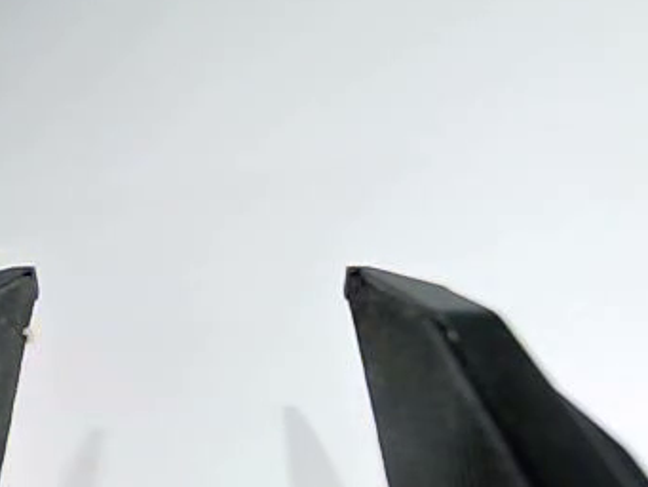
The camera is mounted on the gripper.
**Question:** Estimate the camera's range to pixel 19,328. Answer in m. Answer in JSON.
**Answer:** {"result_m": 0.089}

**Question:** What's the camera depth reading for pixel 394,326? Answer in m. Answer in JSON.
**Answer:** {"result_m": 0.085}

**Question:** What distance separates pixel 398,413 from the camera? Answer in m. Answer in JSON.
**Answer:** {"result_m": 0.084}

